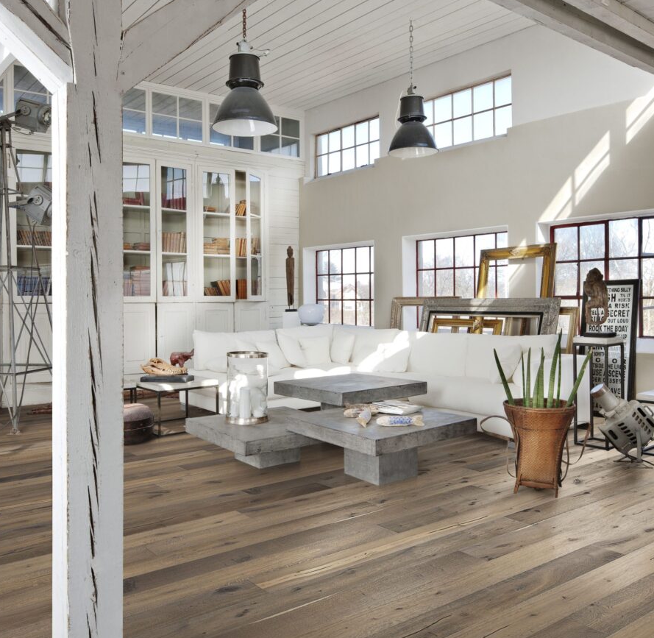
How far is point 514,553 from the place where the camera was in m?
2.61

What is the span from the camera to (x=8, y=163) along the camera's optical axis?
21.2 ft

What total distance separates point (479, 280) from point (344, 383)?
2.47 metres

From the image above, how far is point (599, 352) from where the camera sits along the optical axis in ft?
18.3

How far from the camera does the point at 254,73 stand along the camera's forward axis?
4405 mm

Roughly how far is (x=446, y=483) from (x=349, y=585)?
144cm

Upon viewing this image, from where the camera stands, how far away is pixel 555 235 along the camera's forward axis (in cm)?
620

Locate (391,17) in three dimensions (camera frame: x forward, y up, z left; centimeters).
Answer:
(601, 276, -59)

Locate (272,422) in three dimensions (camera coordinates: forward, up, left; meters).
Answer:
(4.07, -0.66, 0.35)

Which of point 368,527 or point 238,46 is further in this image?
point 238,46

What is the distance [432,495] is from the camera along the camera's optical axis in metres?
3.41

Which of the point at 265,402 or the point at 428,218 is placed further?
the point at 428,218

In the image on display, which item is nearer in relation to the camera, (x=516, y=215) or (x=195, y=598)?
(x=195, y=598)

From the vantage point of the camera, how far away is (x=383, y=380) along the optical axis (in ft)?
15.5

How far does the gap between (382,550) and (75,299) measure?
171 cm

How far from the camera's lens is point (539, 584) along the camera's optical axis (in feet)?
7.61

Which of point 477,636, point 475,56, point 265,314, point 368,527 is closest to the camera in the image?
point 477,636

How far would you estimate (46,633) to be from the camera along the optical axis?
1.98 metres

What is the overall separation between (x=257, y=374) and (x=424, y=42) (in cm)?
425

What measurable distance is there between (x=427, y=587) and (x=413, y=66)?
6221 mm

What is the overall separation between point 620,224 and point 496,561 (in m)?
4.16

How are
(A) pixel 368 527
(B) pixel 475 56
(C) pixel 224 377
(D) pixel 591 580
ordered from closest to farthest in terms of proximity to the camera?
(D) pixel 591 580 < (A) pixel 368 527 < (C) pixel 224 377 < (B) pixel 475 56

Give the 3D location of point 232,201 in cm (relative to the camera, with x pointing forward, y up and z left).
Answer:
(815, 148, 119)
